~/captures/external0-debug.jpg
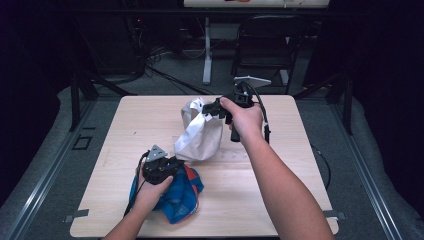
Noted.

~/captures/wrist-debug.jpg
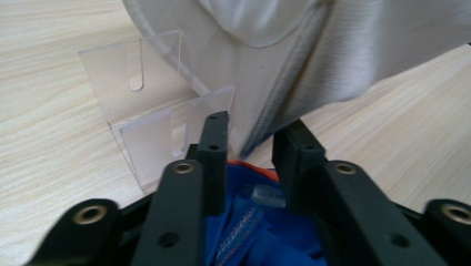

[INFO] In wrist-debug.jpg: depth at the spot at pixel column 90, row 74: 14.9 cm.
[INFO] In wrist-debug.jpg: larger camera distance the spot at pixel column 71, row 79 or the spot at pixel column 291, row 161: The spot at pixel column 71, row 79.
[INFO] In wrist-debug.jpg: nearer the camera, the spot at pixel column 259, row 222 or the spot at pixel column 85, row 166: The spot at pixel column 259, row 222.
